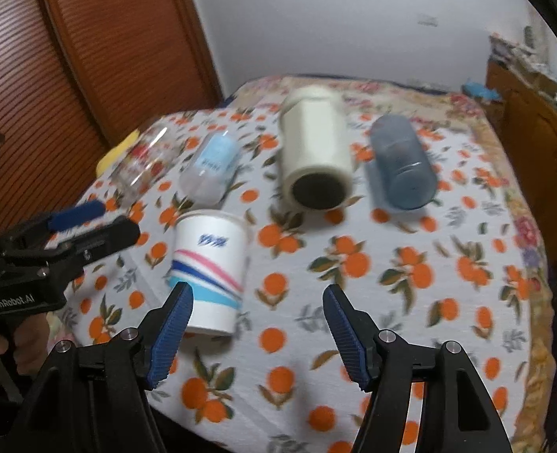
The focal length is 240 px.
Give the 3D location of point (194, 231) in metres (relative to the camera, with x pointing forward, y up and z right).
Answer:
(0.171, -0.004, -0.061)

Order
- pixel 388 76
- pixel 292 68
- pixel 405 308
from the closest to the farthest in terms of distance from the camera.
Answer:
1. pixel 405 308
2. pixel 388 76
3. pixel 292 68

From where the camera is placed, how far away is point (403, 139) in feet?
0.723

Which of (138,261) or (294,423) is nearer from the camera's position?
(294,423)

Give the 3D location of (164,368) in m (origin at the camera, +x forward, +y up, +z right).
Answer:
(0.070, -0.052, -0.040)

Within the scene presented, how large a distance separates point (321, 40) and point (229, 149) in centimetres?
197.9

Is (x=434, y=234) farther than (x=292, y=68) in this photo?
No

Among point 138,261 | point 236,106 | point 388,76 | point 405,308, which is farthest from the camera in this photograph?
point 388,76

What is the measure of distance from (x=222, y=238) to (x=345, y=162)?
0.411 ft

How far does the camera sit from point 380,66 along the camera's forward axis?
1.587 m

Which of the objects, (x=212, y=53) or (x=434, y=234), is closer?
(x=434, y=234)

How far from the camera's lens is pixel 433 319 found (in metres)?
0.164

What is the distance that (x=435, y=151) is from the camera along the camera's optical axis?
294 mm

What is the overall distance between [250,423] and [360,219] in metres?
0.211

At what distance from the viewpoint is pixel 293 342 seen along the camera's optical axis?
0.571 ft

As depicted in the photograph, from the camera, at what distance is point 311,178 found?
0.687 ft

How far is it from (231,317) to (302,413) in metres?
0.091

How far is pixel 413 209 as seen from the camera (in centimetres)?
23.7

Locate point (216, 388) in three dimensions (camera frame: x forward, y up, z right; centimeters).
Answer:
(15.4, -12.6, -4.5)

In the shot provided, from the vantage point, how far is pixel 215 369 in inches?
6.46

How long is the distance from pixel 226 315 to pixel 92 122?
918 millimetres

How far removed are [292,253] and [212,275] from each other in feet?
0.287

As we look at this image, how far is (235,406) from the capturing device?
14.4 centimetres
